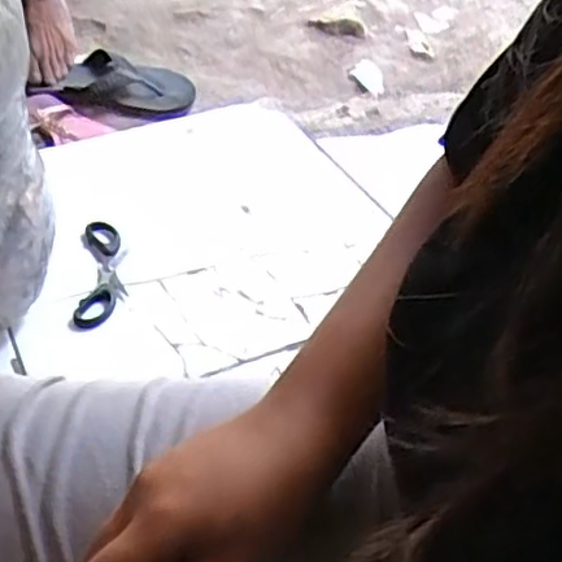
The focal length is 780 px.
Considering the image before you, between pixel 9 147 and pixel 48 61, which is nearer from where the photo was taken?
pixel 9 147

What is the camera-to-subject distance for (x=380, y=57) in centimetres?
133.6

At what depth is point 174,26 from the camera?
135.4cm

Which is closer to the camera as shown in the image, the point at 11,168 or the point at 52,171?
the point at 11,168

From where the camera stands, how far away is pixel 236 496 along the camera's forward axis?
0.316 m

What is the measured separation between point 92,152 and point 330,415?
64.6cm

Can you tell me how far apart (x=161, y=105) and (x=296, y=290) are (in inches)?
21.81

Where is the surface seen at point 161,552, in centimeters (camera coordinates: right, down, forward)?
(-4.6, 10.4, 30.6)

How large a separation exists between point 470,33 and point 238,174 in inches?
26.60

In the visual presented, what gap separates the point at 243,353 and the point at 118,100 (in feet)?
1.987

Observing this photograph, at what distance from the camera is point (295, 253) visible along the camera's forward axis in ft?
2.554

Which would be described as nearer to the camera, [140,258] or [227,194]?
[140,258]

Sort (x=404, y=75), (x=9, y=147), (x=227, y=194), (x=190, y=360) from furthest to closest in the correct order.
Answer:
1. (x=404, y=75)
2. (x=227, y=194)
3. (x=190, y=360)
4. (x=9, y=147)

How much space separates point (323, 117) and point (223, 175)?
0.763 ft

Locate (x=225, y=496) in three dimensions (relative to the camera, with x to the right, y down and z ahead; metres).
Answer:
(-0.022, 0.085, 0.314)

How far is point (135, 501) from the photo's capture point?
1.039ft

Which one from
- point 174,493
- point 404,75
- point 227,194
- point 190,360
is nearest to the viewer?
point 174,493

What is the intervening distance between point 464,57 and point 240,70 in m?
0.369

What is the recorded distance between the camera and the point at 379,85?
128.8cm

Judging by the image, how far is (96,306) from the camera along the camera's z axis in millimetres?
706

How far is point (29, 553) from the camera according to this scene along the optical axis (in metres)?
0.389

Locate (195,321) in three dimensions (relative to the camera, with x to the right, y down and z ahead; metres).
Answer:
(-0.078, 0.037, 0.716)

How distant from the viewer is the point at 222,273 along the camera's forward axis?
75.6cm
